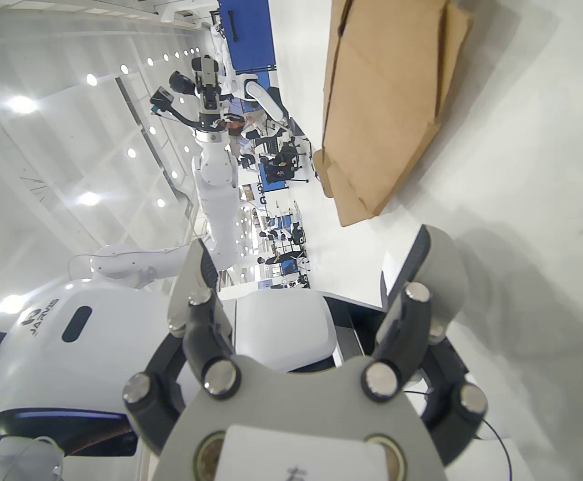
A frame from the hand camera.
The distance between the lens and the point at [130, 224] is 4.77 m.
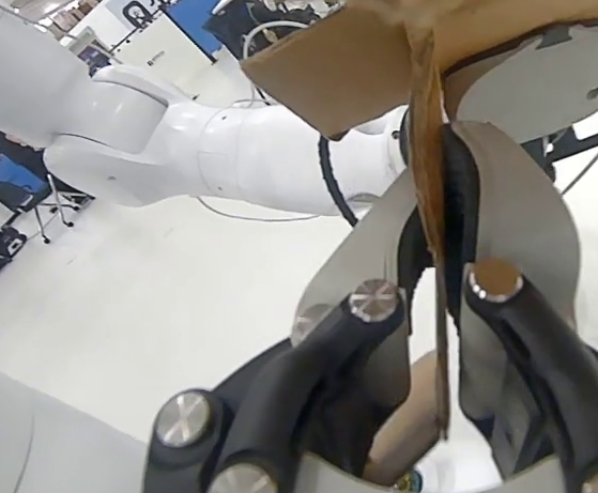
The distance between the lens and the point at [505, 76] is 0.14 m.
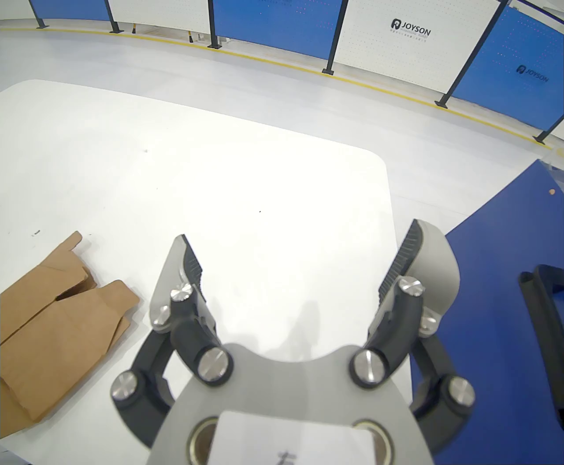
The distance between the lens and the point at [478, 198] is 1.68 m.
